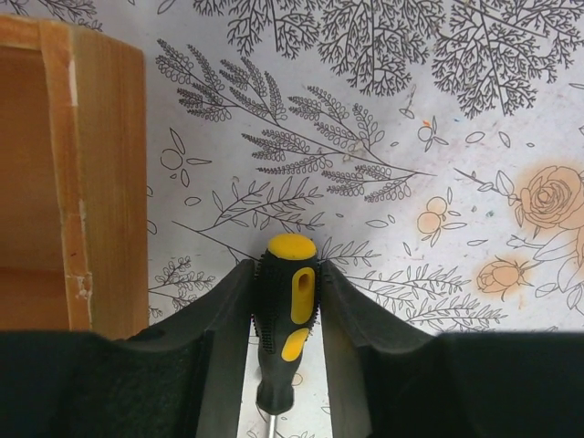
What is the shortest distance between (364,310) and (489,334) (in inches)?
2.30

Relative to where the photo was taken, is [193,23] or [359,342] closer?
[359,342]

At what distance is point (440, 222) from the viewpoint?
14.7 centimetres

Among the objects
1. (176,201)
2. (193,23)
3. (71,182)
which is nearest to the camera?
(71,182)

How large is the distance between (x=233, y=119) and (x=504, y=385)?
11.8 cm

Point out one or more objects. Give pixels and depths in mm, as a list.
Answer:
- black-and-yellow screwdriver (287, 328): 134 mm

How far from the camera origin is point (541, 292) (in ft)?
0.528

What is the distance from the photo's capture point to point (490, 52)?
12.6 cm

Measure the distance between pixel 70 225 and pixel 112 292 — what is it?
0.031m

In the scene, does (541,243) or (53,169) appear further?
(541,243)

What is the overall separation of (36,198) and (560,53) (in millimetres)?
200

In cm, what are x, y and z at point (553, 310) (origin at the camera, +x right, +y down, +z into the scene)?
(12.2, 4.1, 16.5)

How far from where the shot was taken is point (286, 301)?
5.08 inches

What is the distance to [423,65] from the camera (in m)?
0.126

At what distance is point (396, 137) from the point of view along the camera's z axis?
134 mm

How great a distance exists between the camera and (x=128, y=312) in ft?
0.424

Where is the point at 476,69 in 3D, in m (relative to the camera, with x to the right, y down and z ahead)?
(0.066, -0.056, 0.127)

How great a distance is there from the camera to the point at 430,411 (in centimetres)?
3.8
